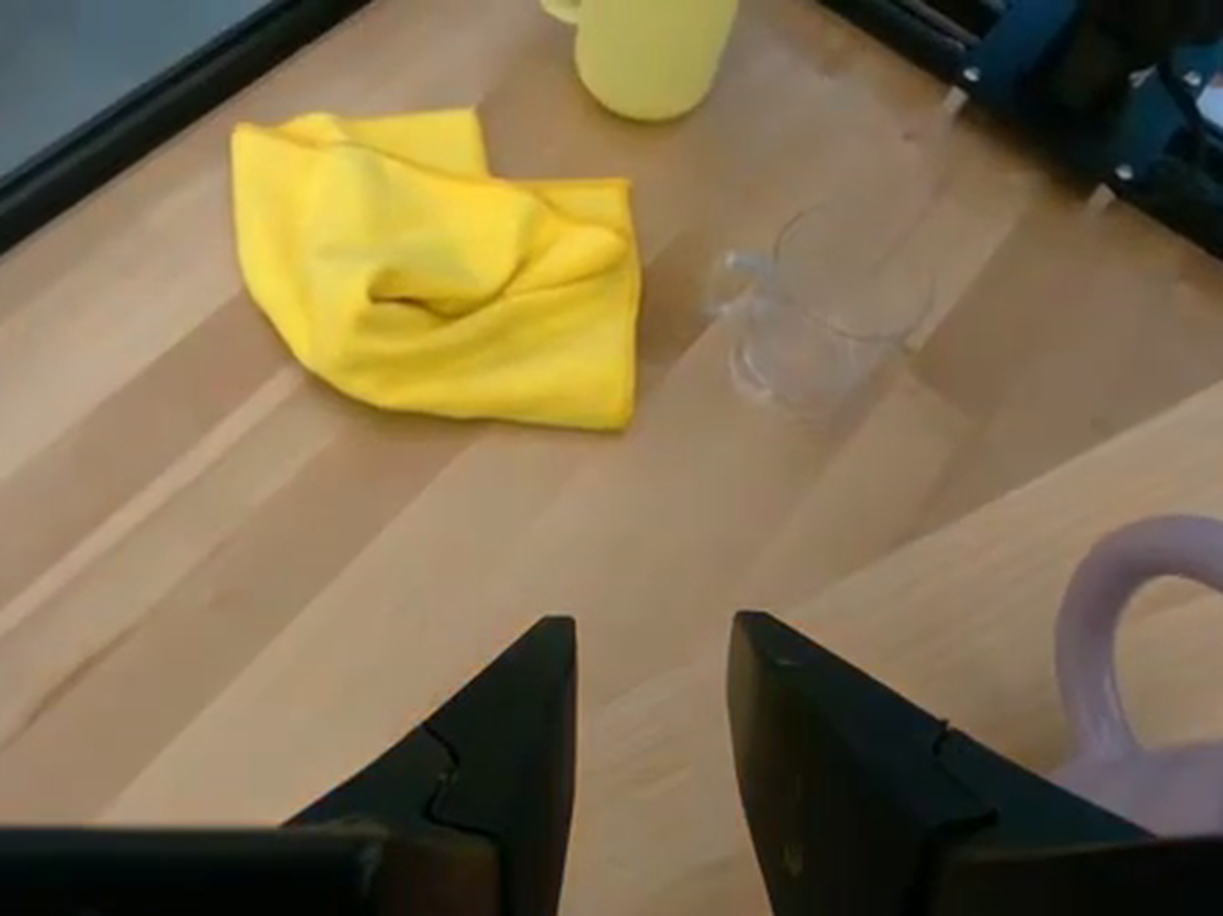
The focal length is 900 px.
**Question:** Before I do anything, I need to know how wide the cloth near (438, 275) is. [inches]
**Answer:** 7.9 in

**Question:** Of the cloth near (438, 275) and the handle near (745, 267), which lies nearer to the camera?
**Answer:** the cloth

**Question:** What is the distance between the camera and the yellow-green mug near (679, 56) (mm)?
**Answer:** 489 mm

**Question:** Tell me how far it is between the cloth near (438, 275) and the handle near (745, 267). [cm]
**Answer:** 17.5 cm

